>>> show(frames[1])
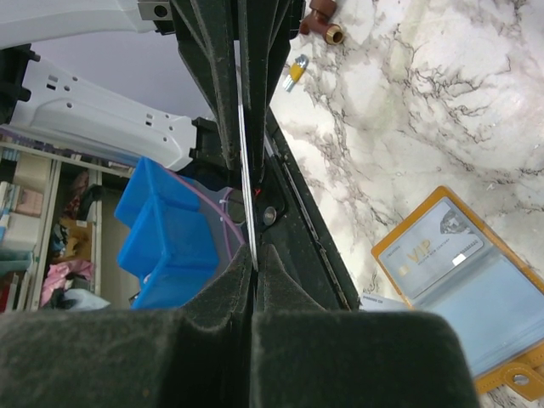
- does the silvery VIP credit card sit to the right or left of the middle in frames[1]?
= right
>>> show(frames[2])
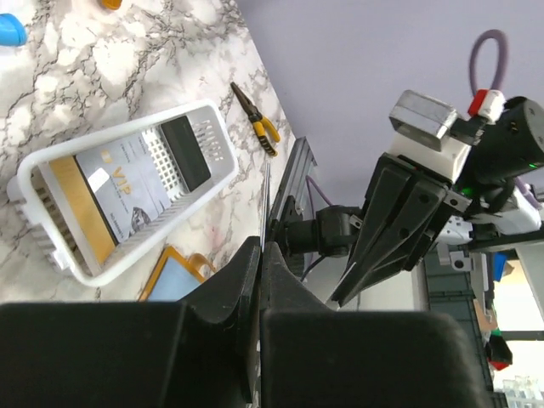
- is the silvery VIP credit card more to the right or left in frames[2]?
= left
